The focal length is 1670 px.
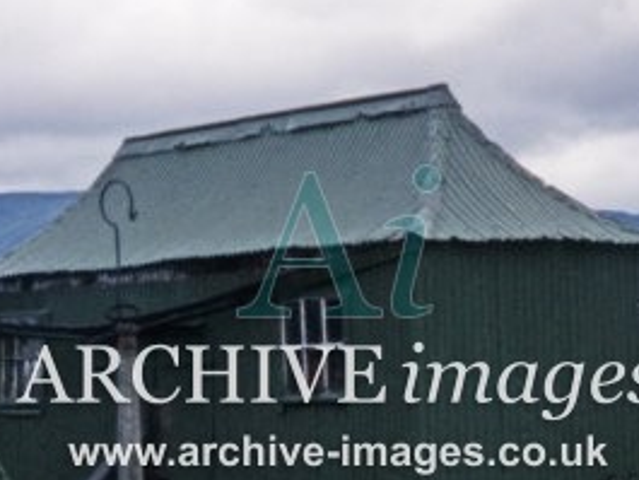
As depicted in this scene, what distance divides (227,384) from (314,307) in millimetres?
1295

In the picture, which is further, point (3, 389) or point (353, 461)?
point (3, 389)

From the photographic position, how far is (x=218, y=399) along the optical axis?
15905mm

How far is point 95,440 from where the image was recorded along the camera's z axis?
16953 millimetres

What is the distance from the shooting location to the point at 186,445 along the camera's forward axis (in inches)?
636

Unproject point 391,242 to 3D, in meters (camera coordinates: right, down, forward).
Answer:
(0.63, 0.02, 14.62)

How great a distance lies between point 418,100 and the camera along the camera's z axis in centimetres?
1654

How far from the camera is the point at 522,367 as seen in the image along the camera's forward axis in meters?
14.9

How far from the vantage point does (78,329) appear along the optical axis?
15976 millimetres

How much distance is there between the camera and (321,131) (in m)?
17.2

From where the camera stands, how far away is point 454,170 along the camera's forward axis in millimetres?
15640

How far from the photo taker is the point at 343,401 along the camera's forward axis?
14779 mm

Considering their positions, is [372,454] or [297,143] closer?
[372,454]

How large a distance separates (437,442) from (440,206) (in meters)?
2.14

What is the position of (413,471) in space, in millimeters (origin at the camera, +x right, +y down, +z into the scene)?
(813, 2001, 14383)

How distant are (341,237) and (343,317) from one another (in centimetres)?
73

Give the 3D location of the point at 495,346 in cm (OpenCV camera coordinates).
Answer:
(156, 94, 1479)

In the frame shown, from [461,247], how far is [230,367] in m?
2.61

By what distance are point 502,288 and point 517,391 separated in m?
0.94

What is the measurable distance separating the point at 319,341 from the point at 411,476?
1.55 meters
